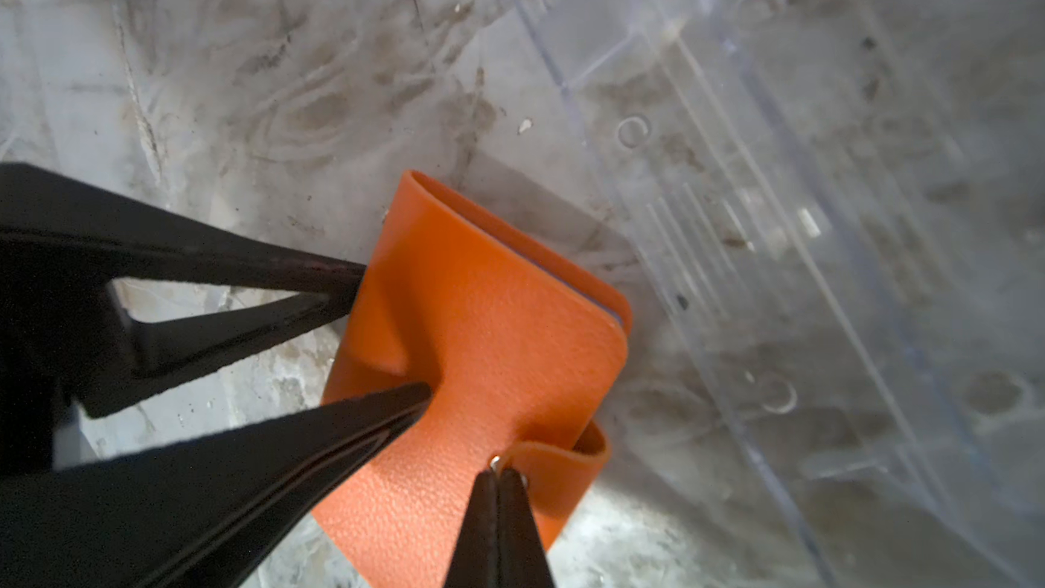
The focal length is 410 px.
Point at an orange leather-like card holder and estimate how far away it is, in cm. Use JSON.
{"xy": [480, 316], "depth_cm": 10.0}
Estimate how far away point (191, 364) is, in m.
0.111
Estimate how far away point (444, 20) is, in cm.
11.3
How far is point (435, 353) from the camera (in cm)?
10.6
